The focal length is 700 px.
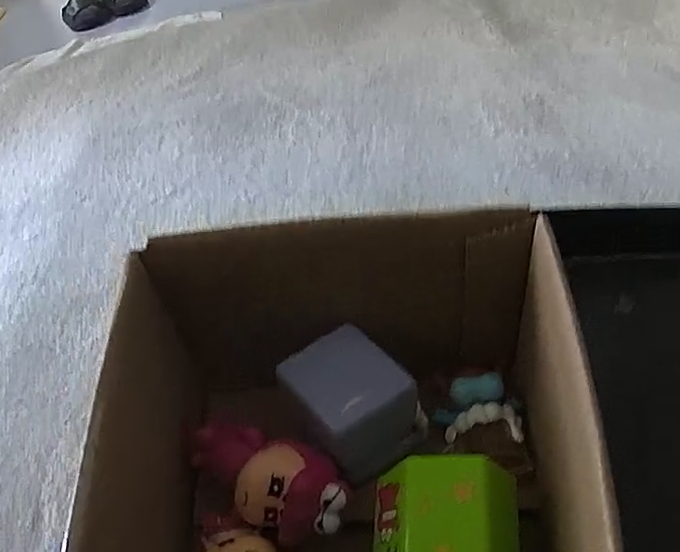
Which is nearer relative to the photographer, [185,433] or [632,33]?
[185,433]

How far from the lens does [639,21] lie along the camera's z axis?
53.0cm

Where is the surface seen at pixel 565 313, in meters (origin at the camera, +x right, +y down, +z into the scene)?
(0.070, 0.009, 0.209)

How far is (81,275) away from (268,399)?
0.175m

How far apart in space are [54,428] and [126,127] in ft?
0.943

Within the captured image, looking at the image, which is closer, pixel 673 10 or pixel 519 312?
pixel 519 312

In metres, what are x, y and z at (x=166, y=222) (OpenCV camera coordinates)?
(-0.109, -0.036, 0.434)

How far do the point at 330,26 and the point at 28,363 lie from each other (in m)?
0.394

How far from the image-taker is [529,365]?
10.26 inches

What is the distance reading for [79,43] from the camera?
1748 millimetres

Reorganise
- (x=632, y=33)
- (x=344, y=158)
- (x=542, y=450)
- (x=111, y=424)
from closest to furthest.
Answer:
(x=111, y=424) < (x=542, y=450) < (x=344, y=158) < (x=632, y=33)

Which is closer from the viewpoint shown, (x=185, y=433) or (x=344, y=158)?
(x=185, y=433)

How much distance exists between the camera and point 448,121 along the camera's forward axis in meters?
0.465

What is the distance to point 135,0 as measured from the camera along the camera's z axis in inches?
72.05

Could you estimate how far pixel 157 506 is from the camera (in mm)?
229

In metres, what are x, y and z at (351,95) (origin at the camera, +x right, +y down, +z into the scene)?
(0.011, -0.136, 0.508)

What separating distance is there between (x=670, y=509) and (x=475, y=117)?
0.972 ft

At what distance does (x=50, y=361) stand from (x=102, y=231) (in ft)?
0.369

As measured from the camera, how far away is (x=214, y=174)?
18.18 inches

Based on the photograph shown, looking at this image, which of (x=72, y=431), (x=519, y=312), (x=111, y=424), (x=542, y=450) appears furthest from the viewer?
(x=72, y=431)

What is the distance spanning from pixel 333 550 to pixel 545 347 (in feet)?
0.360

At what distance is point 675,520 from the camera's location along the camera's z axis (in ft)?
0.808

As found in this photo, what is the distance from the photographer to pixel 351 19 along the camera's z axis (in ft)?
1.947
